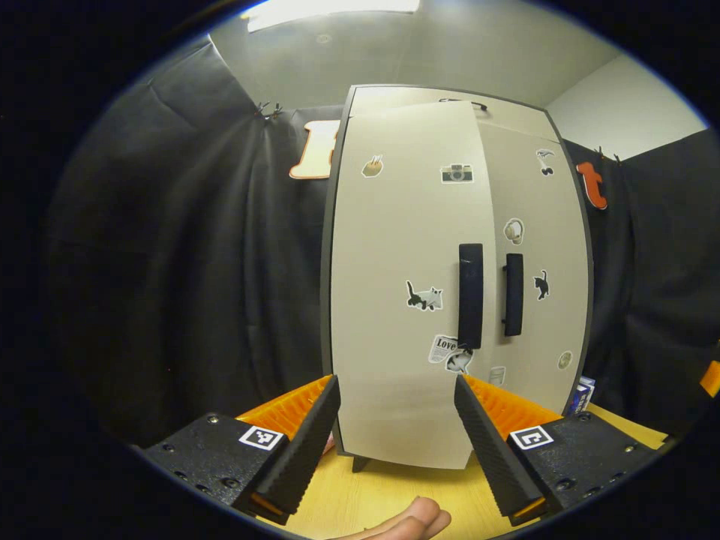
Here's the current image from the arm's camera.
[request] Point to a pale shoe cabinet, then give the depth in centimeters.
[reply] x=398, y=420, 25.6 centimeters
